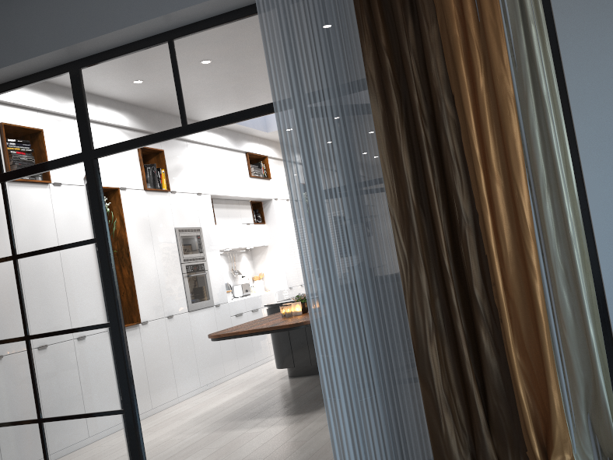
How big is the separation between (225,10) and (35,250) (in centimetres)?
191

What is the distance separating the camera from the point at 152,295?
7.58 m

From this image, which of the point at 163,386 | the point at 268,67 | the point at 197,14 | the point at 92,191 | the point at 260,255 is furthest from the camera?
the point at 260,255

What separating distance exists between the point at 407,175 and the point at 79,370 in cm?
244

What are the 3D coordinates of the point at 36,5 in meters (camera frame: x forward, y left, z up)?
(4.07, 1.55, 1.30)

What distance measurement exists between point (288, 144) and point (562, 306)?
1506mm

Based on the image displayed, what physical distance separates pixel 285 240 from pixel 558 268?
8.34m

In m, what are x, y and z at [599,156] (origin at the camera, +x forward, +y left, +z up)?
(2.96, -1.28, 0.32)

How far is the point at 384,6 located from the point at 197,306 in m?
5.76

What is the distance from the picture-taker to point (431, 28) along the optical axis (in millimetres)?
3134

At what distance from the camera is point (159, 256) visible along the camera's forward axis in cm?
783

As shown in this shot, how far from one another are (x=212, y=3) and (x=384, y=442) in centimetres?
243

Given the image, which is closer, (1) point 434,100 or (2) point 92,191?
(1) point 434,100

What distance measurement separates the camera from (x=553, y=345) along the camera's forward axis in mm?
2997

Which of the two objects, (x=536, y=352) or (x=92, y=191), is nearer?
(x=536, y=352)

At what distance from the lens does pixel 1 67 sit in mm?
4170

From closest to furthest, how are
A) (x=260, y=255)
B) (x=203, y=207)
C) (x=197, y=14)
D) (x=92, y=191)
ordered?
(x=197, y=14), (x=92, y=191), (x=203, y=207), (x=260, y=255)

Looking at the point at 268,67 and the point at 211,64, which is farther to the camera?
the point at 211,64

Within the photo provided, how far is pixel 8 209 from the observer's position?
4454 mm

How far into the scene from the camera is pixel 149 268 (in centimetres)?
762

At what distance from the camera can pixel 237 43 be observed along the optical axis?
3844 millimetres

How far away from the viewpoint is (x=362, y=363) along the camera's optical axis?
3316mm

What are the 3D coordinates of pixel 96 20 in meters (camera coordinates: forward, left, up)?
(3.92, 1.17, 1.17)
